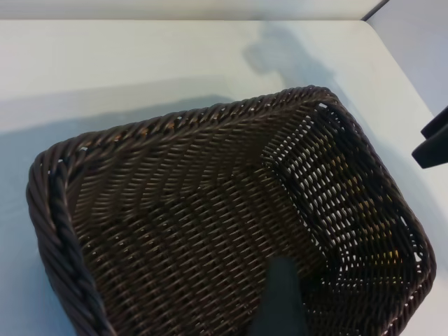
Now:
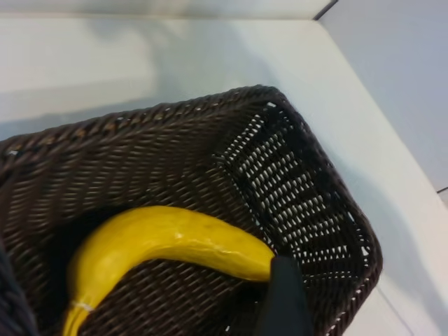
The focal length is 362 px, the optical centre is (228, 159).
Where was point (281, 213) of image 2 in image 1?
[330, 215]
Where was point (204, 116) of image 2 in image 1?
[257, 116]
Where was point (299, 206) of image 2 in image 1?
[349, 209]
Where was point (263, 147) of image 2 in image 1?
[313, 148]
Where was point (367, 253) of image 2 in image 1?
[420, 259]
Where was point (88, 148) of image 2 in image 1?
[150, 146]
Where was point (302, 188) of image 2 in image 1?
[352, 191]
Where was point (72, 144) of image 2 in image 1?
[136, 142]
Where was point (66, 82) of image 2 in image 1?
[123, 83]
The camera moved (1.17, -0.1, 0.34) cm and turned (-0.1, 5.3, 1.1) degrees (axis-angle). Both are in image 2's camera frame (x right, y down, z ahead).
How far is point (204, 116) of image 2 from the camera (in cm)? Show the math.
Same point in image 1: (257, 116)
Lens distortion: small
Without the rotation = (257, 116) rotated by (0.1, -5.3, -1.1) degrees = (223, 115)
Shift in x = 223 - 204 = 19 px
Pixels from centre = 223 - 228 = -5 px
Depth = (focal length × move right - pixels from centre × move ahead) / shift = (362 × 1.17 - (-5) × 0.34) / 19 = (423.54 - (-1.7)) / 19 = 425.24 / 19 = 22.4 cm
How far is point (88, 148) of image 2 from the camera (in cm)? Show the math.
Same point in image 1: (150, 146)
Lens distortion: small
Without the rotation = (150, 146) rotated by (0.1, -5.3, -1.1) degrees = (114, 147)
Shift in x = 114 - 88 = 26 px
Pixels from centre = 114 - 228 = -114 px
Depth = (focal length × move right - pixels from centre × move ahead) / shift = (362 × 1.17 - (-114) × 0.34) / 26 = (423.54 - (-38.76)) / 26 = 462.3 / 26 = 17.8 cm
